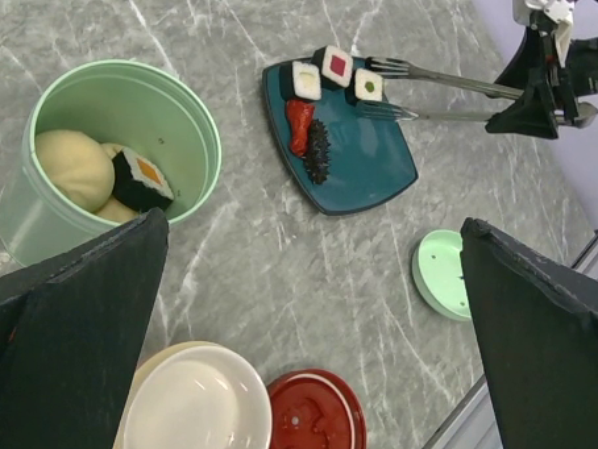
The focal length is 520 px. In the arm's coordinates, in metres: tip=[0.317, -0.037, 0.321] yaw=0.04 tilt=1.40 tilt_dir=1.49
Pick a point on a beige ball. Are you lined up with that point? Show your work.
Beige ball: at (75, 162)
Where the gripper would land if lowered straight down: (83, 348)
Error right in the image ≈ -0.048 m
Error up in the image ≈ 0.092 m
Image right, in the arm's axes = (cos(yaw), sin(yaw)) = (cos(0.04), sin(0.04)) = (0.999, 0.040)
Image up, in the arm's axes = (-sin(yaw), cos(yaw)) = (-0.040, 0.999)
Move = error right × image right + error up × image up = -0.048 × (0.999, 0.040) + 0.092 × (-0.040, 0.999) = (-0.052, 0.090) m
Goal = tip + move = (0.317, -0.037) + (-0.052, 0.090) = (0.265, 0.053) m
Length of the move = √((-0.052)² + 0.090²) = 0.104 m
Lined up (within 0.02 m)? 0.104 ≥ 0.02, so no
